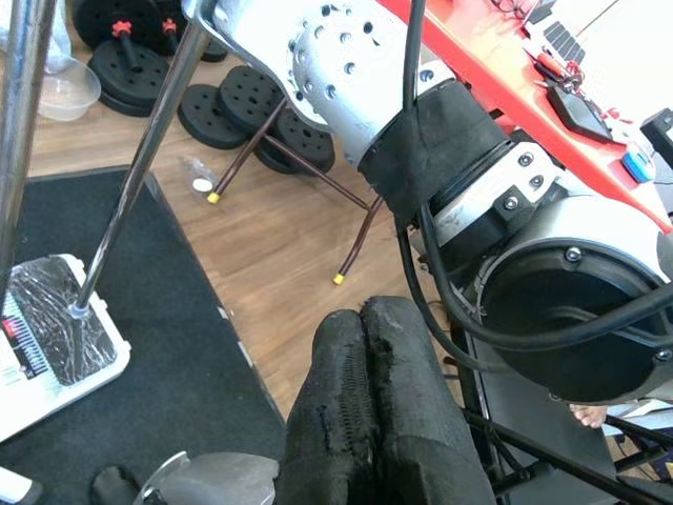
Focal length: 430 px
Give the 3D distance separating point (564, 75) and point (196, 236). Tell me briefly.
Looks like 85 centimeters.
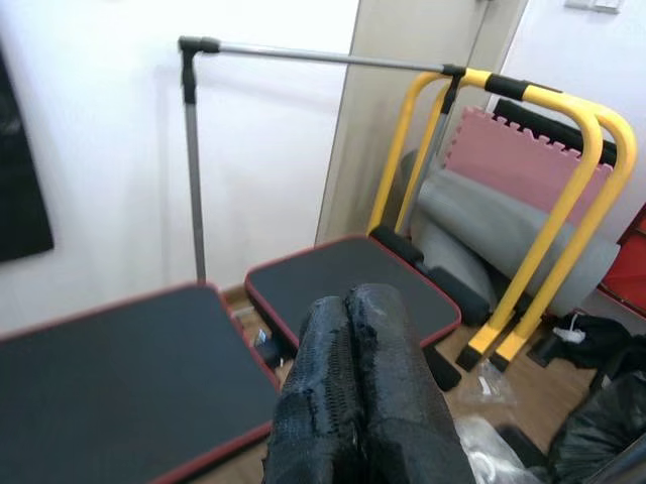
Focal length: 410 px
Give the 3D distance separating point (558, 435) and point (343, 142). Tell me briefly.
Looks like 94 centimeters.
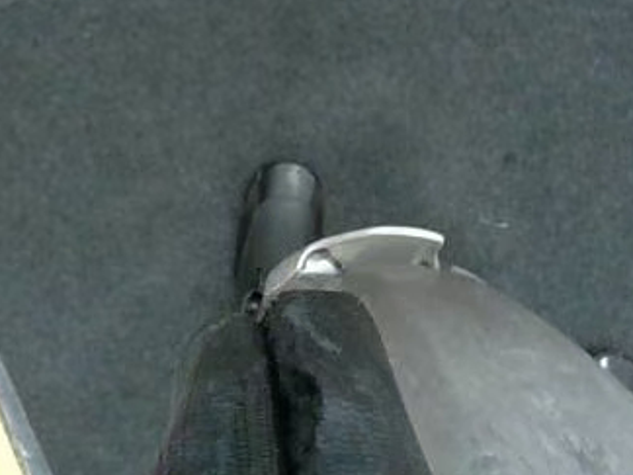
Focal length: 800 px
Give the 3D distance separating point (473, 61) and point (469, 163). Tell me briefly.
Looks like 9 centimeters.
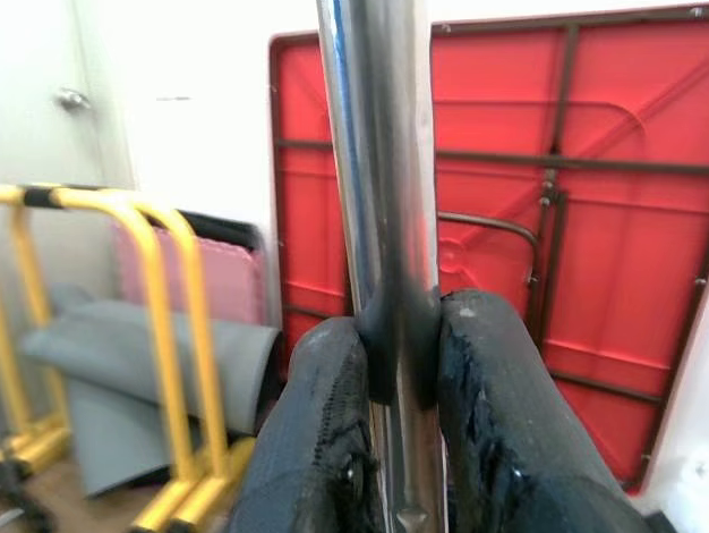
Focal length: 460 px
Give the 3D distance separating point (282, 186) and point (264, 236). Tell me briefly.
Looks like 20 centimeters.
